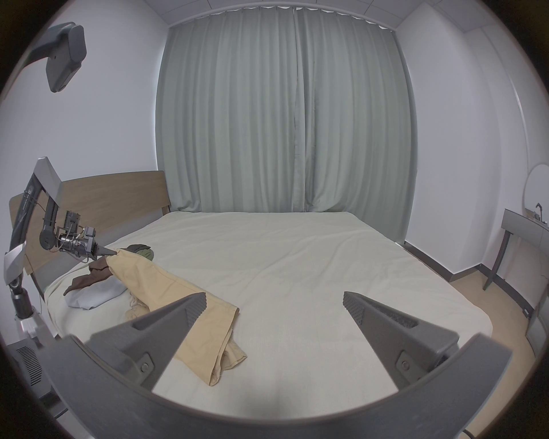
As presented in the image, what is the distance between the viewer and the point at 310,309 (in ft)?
1.27

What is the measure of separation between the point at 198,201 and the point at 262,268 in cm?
125.7

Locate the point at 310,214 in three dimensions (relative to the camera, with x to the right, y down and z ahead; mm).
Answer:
(344, -52, 1363)

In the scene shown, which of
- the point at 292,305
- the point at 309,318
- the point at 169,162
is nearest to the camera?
the point at 309,318

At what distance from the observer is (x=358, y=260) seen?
0.62m

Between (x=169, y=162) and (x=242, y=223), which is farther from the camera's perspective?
(x=169, y=162)

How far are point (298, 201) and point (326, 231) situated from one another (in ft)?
1.77

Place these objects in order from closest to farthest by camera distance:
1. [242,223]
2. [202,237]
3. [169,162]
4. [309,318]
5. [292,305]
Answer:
[309,318]
[292,305]
[202,237]
[242,223]
[169,162]

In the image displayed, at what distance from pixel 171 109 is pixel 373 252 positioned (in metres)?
2.12

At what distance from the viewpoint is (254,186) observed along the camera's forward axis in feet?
4.71

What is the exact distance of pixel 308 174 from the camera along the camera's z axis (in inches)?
53.02

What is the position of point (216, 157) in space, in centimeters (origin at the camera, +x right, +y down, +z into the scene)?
(-55.9, -60.1, 131.9)

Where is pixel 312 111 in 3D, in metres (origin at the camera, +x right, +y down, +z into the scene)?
(0.356, -0.997, 1.147)

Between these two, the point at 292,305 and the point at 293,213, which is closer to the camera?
the point at 292,305

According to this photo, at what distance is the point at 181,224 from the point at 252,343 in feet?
3.59

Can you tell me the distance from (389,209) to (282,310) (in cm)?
160.7

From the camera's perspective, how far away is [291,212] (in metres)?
1.49

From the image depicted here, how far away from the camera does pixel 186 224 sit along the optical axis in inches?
43.13

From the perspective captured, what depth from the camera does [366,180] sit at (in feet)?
4.33

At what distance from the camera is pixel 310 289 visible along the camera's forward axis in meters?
0.47

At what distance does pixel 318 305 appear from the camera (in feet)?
1.30

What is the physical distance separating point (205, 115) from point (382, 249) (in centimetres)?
182.3

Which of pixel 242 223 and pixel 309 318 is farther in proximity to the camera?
pixel 242 223
